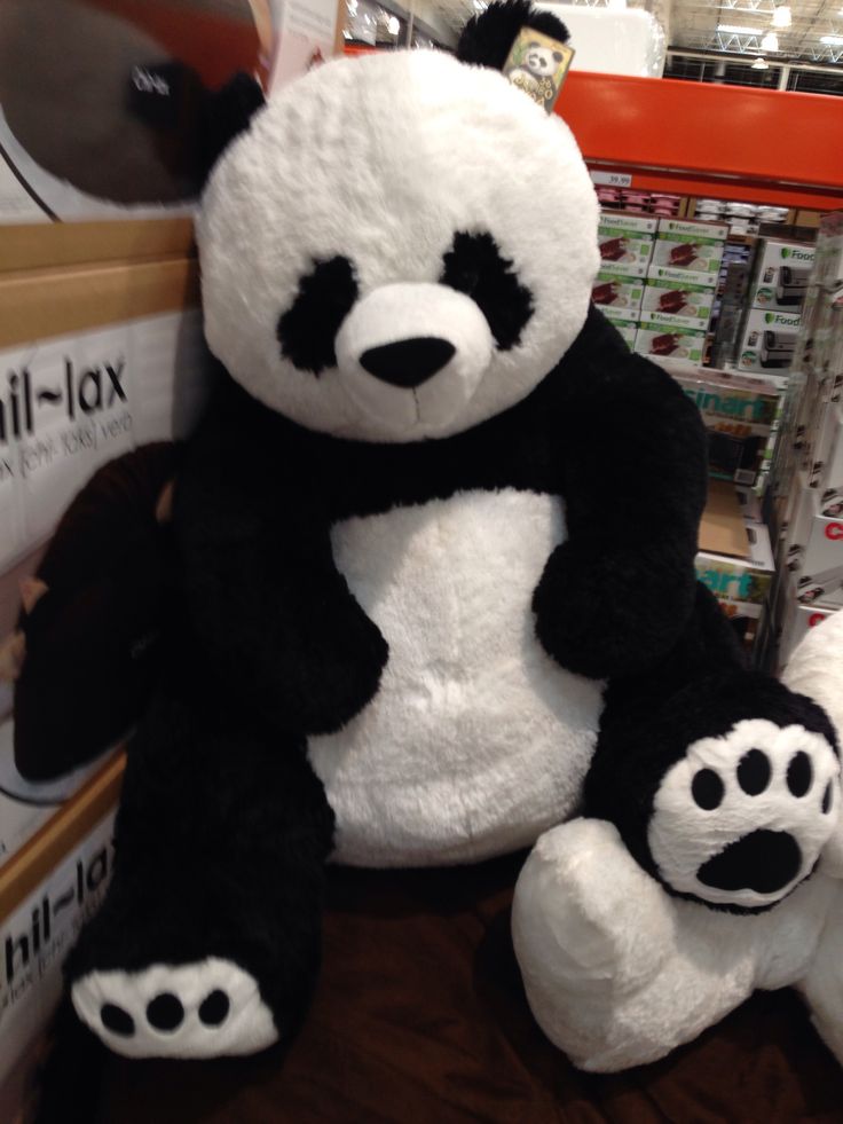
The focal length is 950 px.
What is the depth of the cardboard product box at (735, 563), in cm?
108.1
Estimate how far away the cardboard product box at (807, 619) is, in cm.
104.7
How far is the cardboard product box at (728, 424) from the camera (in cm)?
124.2
